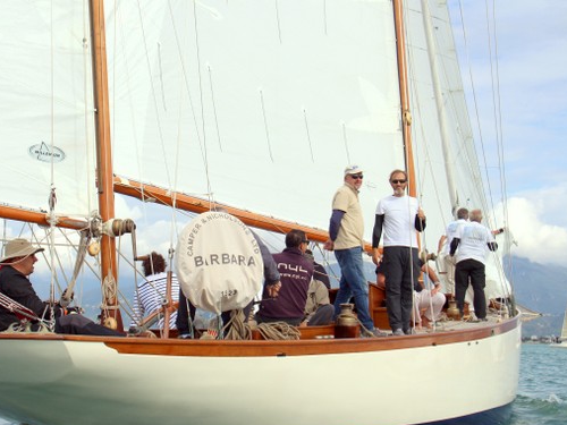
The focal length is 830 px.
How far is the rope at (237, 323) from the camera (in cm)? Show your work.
Edges: (237, 309), (237, 340)
Physical size ~ 23.5 cm
Size in the image = 340 - 309 = 31 px
Depth = focal length * physical size / size in the image = 830 * 23.5 / 31 = 629.2 cm
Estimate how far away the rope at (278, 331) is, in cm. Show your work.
Edges: (258, 331), (298, 330)
Physical size ~ 31.4 cm
Size in the image = sqrt((298 - 258)**2 + (331 - 330)**2) = 40 px
Depth = focal length * physical size / size in the image = 830 * 31.4 / 40 = 651.5 cm
